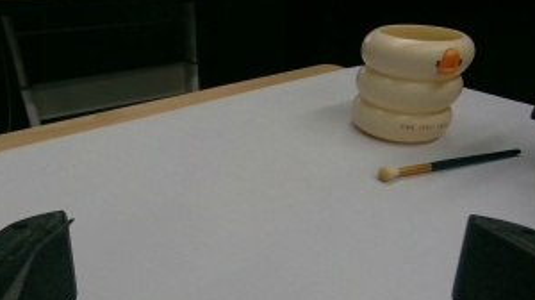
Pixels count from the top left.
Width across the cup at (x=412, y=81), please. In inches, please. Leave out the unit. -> 3.9
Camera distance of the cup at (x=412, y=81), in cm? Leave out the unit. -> 36.3
